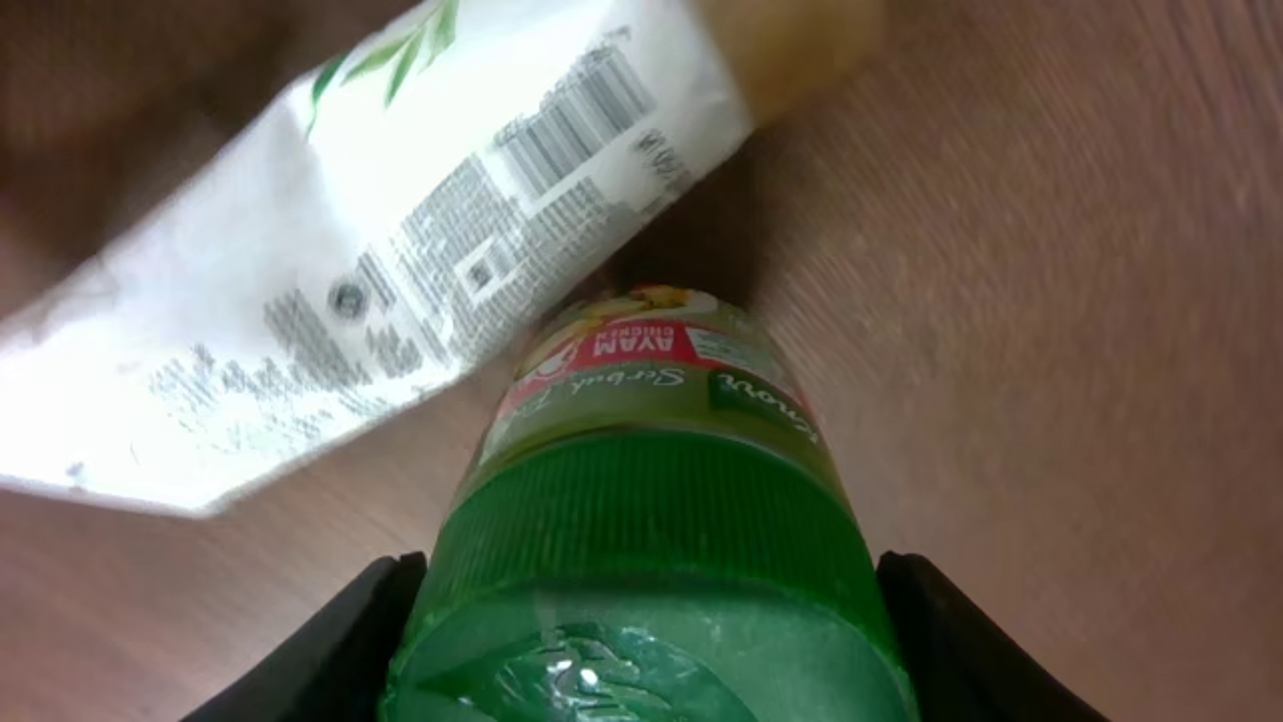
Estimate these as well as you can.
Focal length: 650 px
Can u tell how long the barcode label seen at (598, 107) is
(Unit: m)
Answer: 0.027 m
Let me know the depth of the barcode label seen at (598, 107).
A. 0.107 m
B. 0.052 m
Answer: A.
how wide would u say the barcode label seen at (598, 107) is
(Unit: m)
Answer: 0.011 m
